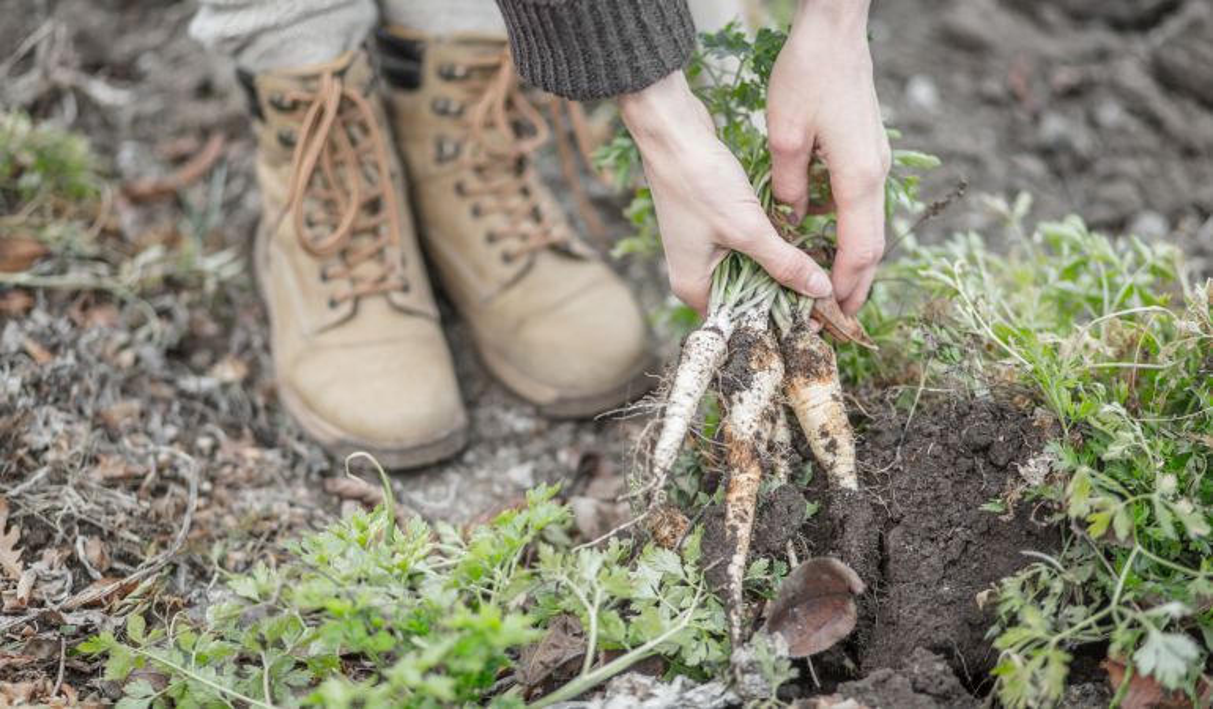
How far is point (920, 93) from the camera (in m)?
3.717
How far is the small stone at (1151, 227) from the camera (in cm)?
322.9
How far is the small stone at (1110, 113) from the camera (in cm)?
359.6
